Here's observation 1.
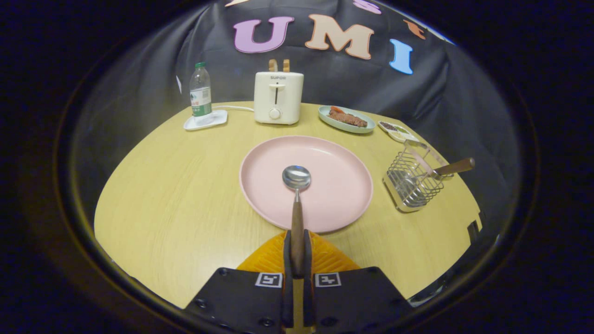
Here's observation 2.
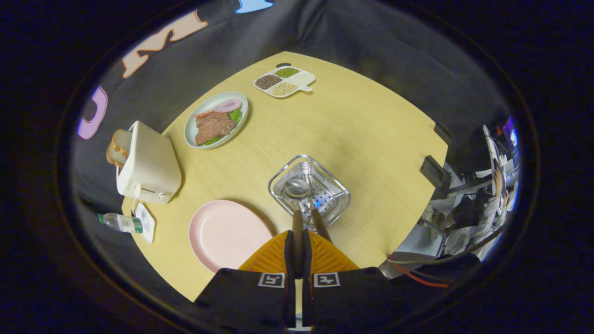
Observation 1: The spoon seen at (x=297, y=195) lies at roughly 202 mm from the camera.
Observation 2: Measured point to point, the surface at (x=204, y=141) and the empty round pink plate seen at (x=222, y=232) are 245 mm apart.
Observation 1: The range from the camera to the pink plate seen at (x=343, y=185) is 239 mm.
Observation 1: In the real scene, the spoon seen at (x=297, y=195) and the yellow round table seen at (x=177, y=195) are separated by 195 mm, point to point.
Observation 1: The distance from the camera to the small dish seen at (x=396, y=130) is 498 mm.
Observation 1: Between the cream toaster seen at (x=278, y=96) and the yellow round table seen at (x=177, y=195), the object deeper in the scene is the cream toaster.
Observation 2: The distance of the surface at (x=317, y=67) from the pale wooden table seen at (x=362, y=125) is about 331 mm.
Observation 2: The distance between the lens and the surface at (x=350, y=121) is 345 mm.
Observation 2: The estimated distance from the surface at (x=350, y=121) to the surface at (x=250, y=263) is 377 mm.
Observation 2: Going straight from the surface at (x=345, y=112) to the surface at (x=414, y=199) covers 303 mm.
